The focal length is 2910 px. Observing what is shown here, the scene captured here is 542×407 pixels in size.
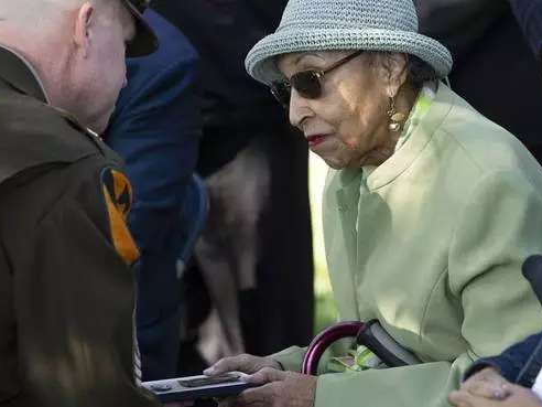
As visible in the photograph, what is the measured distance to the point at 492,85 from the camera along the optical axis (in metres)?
9.22

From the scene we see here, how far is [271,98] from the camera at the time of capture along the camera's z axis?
32.1 ft

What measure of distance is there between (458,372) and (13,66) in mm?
1335

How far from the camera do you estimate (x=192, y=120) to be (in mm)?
8999

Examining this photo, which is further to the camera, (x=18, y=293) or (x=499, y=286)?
(x=499, y=286)

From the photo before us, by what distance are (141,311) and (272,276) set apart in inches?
51.3

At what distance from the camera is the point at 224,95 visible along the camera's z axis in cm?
973

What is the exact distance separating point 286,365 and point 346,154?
1.93ft

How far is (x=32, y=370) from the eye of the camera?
16.2 feet

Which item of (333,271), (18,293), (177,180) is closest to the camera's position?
(18,293)

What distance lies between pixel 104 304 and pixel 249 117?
16.1 feet

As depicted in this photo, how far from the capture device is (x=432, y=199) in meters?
6.51

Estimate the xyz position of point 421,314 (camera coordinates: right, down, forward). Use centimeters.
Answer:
(33, 24, 640)

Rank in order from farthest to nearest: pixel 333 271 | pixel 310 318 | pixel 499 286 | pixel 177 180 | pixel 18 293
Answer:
pixel 310 318 > pixel 177 180 > pixel 333 271 > pixel 499 286 > pixel 18 293

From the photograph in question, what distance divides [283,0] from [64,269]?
4719mm

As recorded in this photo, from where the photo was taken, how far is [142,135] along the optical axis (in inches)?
342

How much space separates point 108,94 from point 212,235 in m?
4.32

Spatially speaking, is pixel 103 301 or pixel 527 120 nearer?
pixel 103 301

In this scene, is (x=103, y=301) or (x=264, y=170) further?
(x=264, y=170)

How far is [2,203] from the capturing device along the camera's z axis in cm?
489

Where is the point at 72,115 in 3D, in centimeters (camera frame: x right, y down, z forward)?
(-37, -16, 542)

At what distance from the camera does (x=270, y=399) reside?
652 centimetres

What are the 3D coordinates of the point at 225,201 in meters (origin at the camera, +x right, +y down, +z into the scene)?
(-0.16, -0.01, 10.01)
